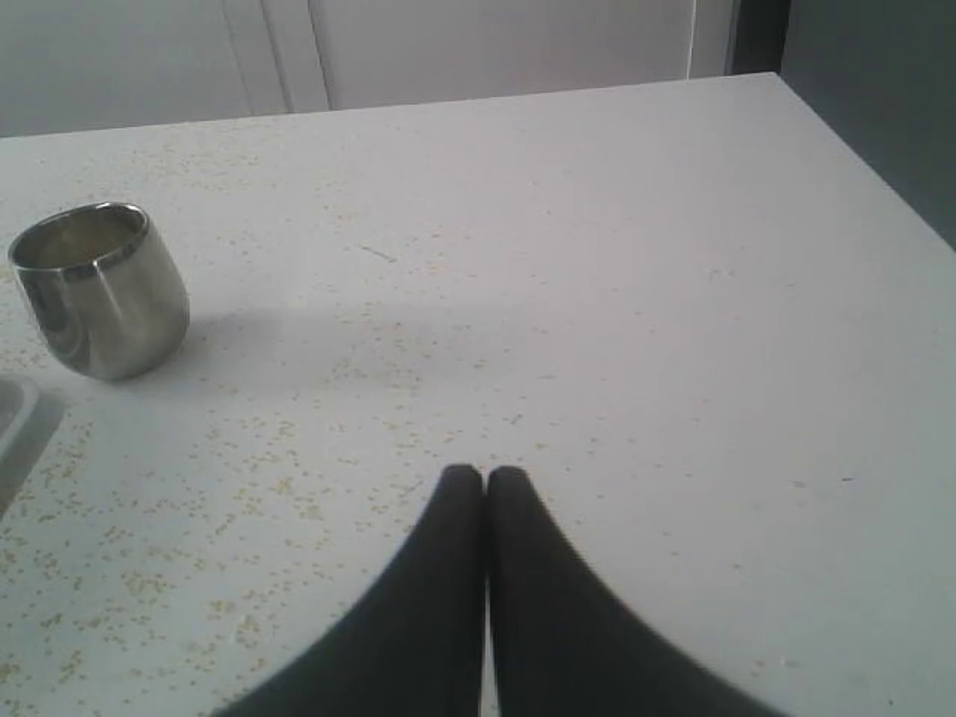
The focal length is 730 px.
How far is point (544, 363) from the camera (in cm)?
40.7
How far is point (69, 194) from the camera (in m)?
0.582
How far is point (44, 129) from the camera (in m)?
1.150
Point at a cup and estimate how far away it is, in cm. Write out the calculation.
Location: (102, 289)
Endpoints: (64, 211), (144, 372)
Span in pixels = √((144 - 64)² + (372 - 211)²) = 180 px
Physical span ≈ 9.8 cm
Depth = focal length × physical span / span in pixels = 730 × 9.8 / 180 = 39.7 cm
